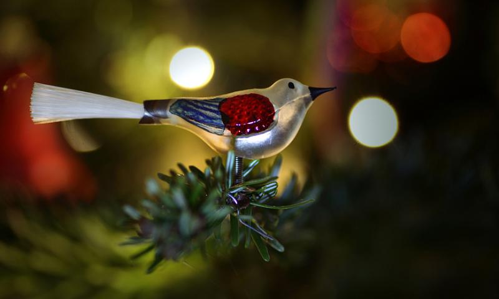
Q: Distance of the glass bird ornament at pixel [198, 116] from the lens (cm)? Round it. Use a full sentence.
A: The camera is separated from the glass bird ornament at pixel [198, 116] by 25 cm.
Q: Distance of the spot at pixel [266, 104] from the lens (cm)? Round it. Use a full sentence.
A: The camera is separated from the spot at pixel [266, 104] by 26 cm.
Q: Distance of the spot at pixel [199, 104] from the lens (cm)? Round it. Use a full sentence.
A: The camera is separated from the spot at pixel [199, 104] by 26 cm.
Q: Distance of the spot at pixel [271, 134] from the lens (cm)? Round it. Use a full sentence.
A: The camera is separated from the spot at pixel [271, 134] by 26 cm.
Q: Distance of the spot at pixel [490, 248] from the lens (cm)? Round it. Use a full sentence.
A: The camera is separated from the spot at pixel [490, 248] by 37 cm.
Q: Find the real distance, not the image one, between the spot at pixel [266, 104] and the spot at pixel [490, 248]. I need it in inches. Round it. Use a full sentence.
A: As the crow flies, the spot at pixel [266, 104] to the spot at pixel [490, 248] is 8 in.
